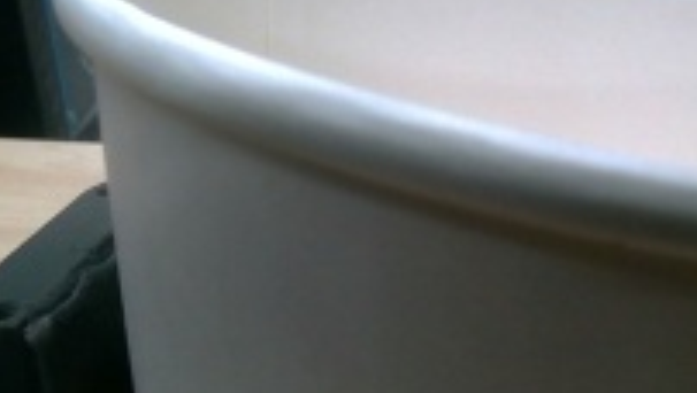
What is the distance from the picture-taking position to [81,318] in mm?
73

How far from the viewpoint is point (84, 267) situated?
2.99 inches

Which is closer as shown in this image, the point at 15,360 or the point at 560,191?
the point at 560,191

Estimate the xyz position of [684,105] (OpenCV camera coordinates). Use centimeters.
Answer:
(5.4, -1.5, 11.5)

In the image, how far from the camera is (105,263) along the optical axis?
3.03 inches

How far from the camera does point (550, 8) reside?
0.414ft

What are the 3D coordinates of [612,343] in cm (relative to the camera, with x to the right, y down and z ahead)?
(1.5, 0.8, 4.1)

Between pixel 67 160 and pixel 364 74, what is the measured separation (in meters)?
0.302

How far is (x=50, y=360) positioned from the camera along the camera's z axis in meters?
0.069

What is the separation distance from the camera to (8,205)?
1.160 feet

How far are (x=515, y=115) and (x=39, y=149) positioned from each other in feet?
1.079

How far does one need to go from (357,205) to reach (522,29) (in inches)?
3.76

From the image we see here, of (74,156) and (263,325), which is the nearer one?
(263,325)

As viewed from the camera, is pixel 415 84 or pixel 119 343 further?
pixel 415 84

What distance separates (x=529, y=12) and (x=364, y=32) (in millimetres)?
30

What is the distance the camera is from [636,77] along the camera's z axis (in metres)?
0.121

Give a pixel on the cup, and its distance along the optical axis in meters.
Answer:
[574,267], 0.039 meters

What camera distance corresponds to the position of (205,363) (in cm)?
5.9
